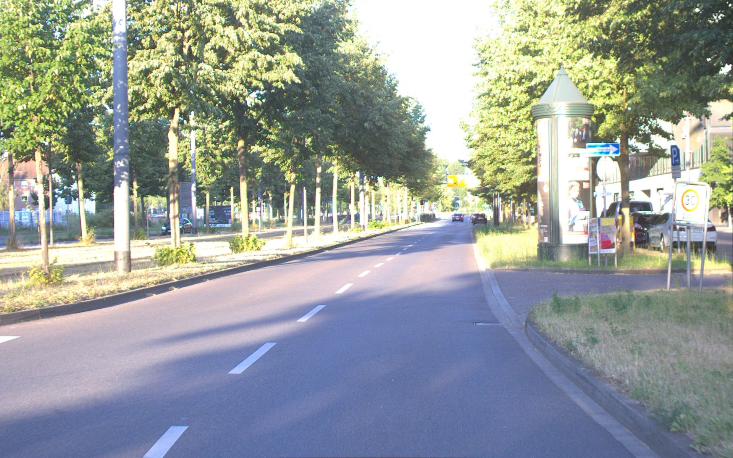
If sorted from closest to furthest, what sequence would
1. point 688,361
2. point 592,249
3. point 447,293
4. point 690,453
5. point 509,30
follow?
point 690,453 < point 688,361 < point 447,293 < point 592,249 < point 509,30

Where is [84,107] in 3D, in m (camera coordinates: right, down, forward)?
(-5.06, -2.10, 23.64)

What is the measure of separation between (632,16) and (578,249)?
1524 centimetres

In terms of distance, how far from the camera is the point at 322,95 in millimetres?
43962

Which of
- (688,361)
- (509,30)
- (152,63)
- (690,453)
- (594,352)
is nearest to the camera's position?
(690,453)

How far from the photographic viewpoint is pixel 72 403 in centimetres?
1019

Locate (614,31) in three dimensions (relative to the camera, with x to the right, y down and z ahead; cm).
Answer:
(414, -318, 2164)

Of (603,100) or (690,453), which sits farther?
(603,100)

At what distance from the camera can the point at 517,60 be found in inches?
1668

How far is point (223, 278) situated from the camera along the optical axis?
93.4 feet

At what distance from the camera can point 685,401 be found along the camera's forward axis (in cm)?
906

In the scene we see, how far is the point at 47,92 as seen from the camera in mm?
22745

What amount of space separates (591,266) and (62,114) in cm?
1432

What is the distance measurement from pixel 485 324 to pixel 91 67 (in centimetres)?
900

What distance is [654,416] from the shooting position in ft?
28.4

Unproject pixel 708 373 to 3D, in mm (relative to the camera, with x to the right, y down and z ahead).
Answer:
(2772, 1195, 10525)

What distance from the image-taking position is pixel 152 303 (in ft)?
68.8

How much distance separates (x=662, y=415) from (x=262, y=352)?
644 centimetres

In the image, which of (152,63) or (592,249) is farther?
(592,249)

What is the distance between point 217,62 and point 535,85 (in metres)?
14.1

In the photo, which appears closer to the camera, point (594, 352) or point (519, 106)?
point (594, 352)

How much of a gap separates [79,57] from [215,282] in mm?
7044

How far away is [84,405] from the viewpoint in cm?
1009
